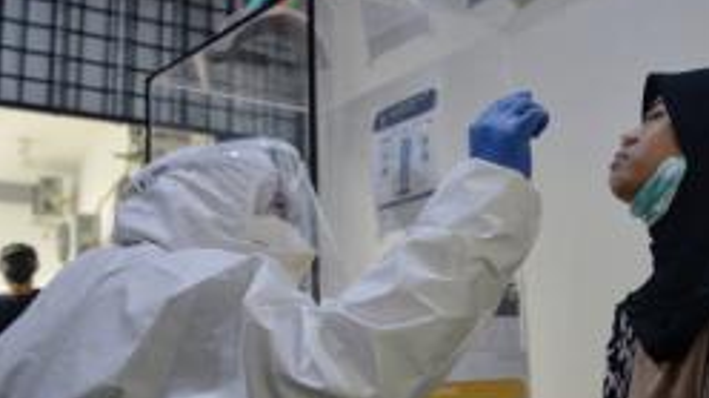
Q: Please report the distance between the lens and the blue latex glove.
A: About 1.42 metres.
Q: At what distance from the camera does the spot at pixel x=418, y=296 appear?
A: About 1.31 metres.
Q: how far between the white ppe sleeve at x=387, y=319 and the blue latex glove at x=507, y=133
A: About 0.34 metres.
